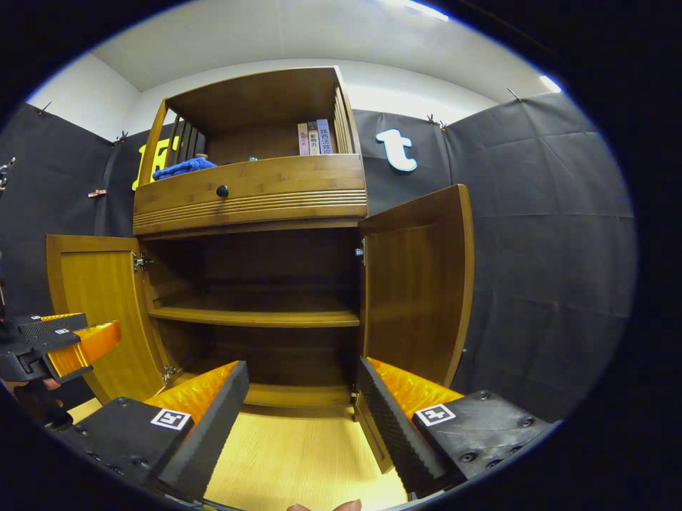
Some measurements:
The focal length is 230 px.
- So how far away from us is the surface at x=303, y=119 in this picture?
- 29.6 inches
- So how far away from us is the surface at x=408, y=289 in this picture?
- 10.6 inches
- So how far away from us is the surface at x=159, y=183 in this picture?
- 15.0 inches
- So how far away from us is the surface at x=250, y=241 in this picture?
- 31.0 inches
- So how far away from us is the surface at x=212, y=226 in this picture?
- 16.0 inches
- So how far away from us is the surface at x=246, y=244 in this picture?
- 30.9 inches
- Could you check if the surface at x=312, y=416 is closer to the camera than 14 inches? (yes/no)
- No
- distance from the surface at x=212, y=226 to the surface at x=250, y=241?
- 15.2 inches
